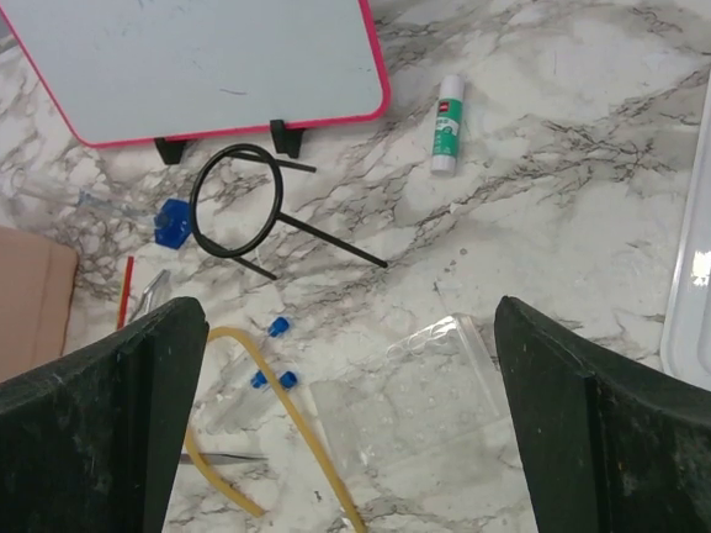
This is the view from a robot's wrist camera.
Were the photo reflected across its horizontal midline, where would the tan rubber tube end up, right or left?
left

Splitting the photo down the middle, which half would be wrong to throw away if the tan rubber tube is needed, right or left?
left

